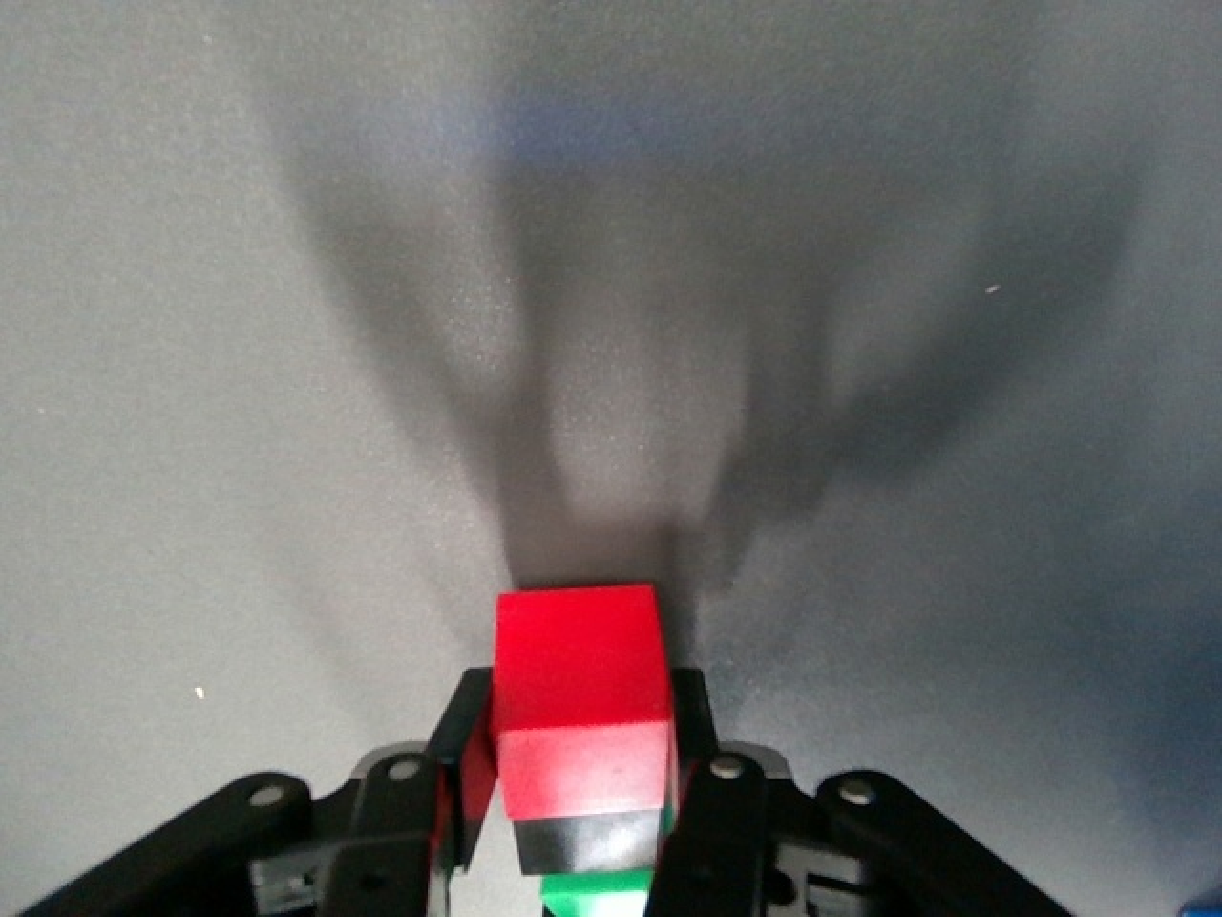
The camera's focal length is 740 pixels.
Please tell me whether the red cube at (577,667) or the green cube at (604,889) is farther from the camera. the green cube
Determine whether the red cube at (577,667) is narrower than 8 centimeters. yes
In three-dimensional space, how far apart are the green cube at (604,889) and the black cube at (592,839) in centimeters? 1.8 centimeters
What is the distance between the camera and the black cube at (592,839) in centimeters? 18.1 centimeters
